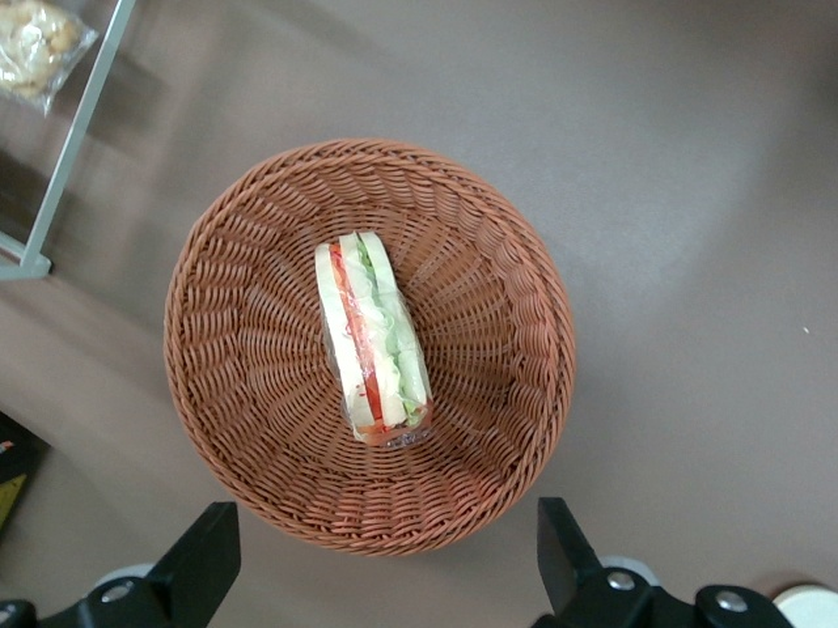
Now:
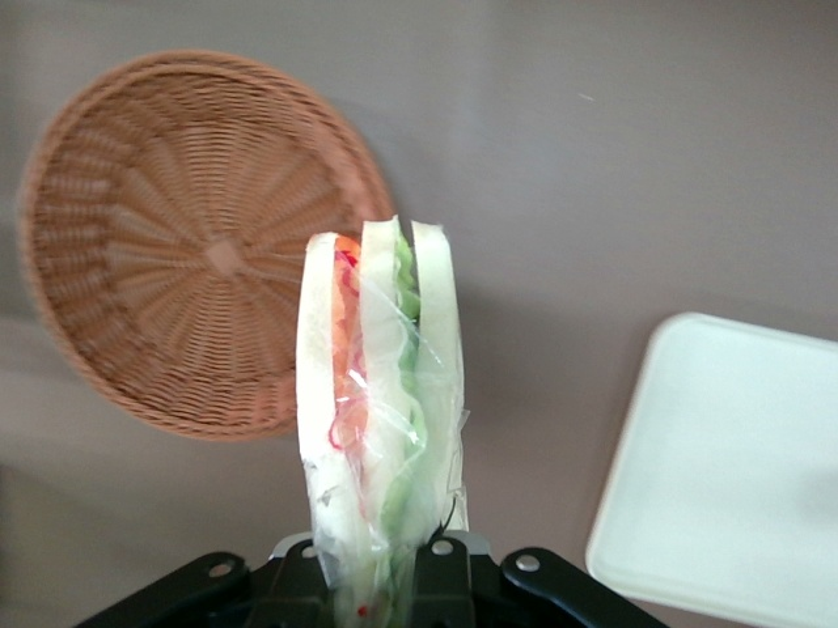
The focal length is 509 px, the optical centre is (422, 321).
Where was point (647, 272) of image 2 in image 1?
[794, 528]
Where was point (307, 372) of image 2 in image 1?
moved
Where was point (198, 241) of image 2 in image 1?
hidden
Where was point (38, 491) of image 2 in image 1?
[79, 488]
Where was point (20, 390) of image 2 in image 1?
[103, 387]
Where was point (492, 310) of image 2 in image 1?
[614, 501]
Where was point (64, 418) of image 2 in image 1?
[134, 430]
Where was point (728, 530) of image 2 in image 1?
out of view
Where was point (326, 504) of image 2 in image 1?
moved
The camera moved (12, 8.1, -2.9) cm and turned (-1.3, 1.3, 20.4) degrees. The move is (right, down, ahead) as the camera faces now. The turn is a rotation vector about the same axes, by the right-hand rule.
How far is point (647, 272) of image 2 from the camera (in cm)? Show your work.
Same point in image 1: (794, 528)
Lens distortion: small
Corrected for the turn = (794, 528) rotated by (1.3, -1.3, -20.4) degrees = (820, 375)
Disparity in x = 820 - 647 = 173 px
Pixels from centre = 820 - 422 = 398 px
Depth = (focal length · move right - pixels from centre · move ahead) / disparity = (509 · 12 - 398 · (-2.9)) / 173 = (6108 - (-1154.2)) / 173 = 7262.2 / 173 = 42.0 cm
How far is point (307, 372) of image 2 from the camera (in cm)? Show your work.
Same point in image 1: it moved, so can't triangulate
Estimated depth ≈ 13.7 cm
